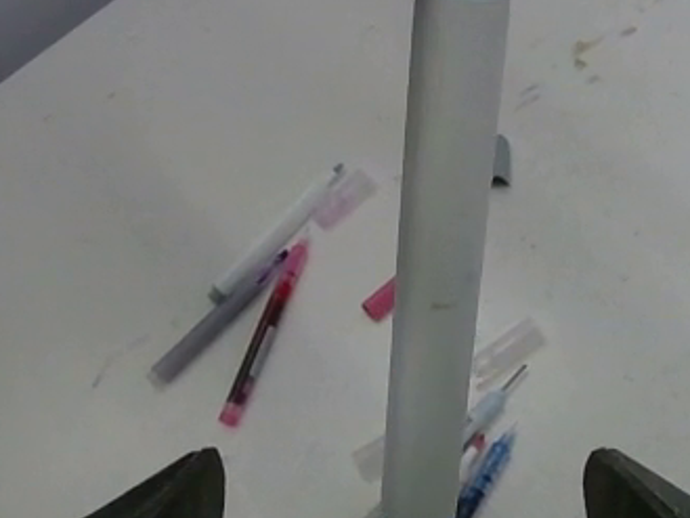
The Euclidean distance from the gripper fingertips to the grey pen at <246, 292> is 13.0 in.
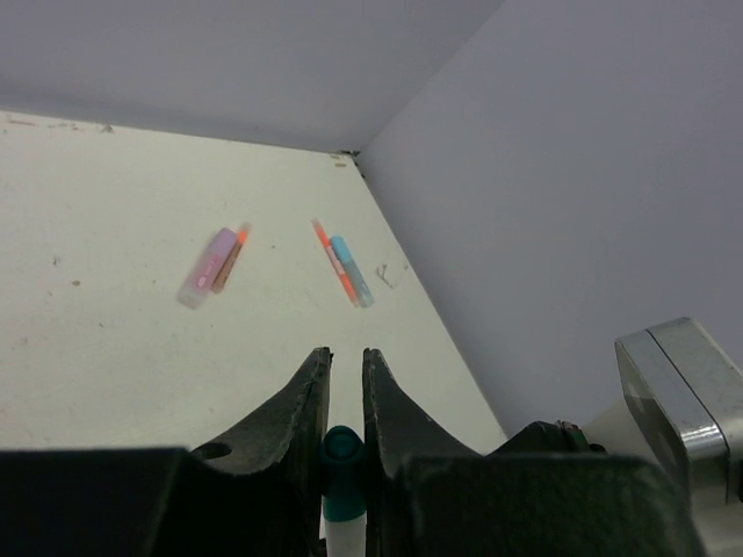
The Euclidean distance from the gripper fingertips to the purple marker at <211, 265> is 16.3 in.
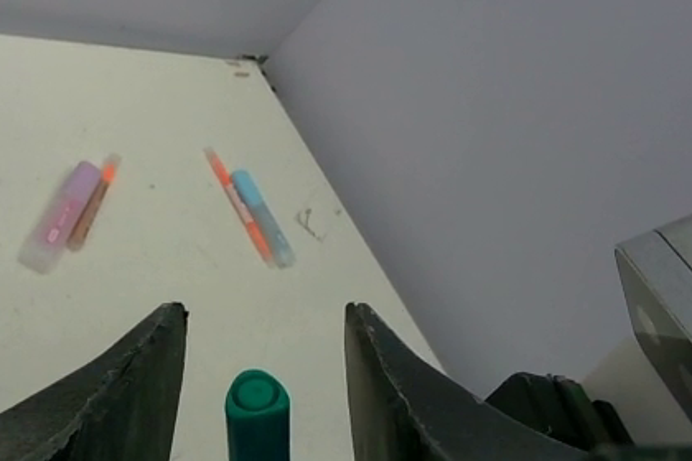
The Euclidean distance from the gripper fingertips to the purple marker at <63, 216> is 16.5 in.
